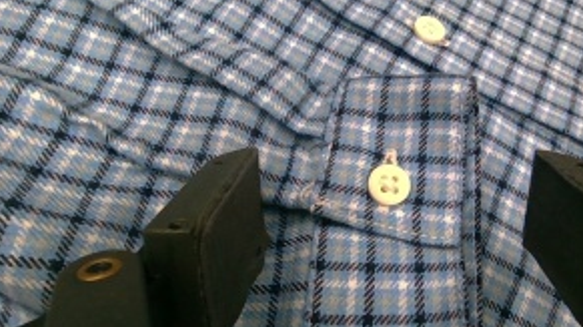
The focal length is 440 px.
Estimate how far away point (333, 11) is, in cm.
13.4
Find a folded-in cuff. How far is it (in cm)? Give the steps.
Pixel: (399, 165)
Edge pixels: (385, 233), (405, 78)
Span in pixels = sqrt((405 - 385)^2 + (233 - 78)^2) = 156 px
True span ≈ 4.0 cm
Distance from the camera = focal length * true span / span in pixels = 440 * 4.0 / 156 = 11.3 cm
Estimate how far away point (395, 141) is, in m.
0.11
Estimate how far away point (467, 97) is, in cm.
10.6
